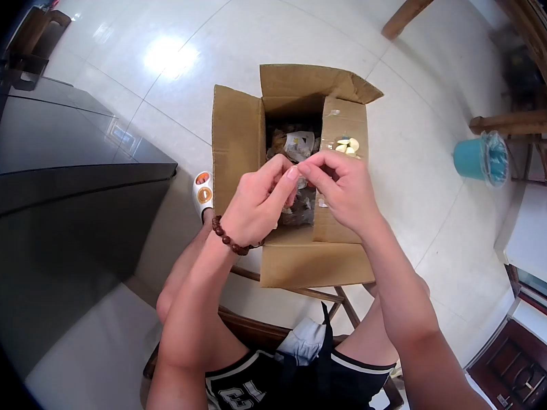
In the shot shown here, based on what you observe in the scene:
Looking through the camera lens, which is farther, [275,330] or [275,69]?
[275,330]

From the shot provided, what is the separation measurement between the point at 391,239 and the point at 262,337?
0.377 metres

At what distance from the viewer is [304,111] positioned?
1.807ft

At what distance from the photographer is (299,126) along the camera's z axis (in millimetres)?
624

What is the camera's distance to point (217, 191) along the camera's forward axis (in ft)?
1.305

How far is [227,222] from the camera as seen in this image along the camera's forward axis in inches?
10.45

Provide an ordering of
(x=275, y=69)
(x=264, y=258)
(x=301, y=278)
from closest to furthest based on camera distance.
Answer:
(x=275, y=69), (x=301, y=278), (x=264, y=258)

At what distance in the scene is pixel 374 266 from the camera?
274 millimetres

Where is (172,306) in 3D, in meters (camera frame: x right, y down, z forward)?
(-0.150, 0.148, 0.256)

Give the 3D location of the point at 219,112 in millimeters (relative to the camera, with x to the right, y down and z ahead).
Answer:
(-109, -183, 380)

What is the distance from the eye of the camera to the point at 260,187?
0.254 m

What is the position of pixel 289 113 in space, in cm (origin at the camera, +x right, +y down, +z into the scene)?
(4.5, -26.5, 56.8)

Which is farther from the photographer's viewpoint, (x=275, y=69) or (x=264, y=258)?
(x=264, y=258)

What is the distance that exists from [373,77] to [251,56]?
0.538m

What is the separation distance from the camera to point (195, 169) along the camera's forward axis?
2.654ft

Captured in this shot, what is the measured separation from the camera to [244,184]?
0.265 m

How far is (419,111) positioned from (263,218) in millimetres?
995

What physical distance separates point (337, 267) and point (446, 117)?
1034 mm

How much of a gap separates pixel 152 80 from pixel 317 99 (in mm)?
773

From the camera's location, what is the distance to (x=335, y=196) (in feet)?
0.824

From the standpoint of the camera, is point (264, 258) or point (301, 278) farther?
point (264, 258)

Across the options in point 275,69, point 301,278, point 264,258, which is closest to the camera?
point 275,69

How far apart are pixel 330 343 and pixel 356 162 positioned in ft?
1.489
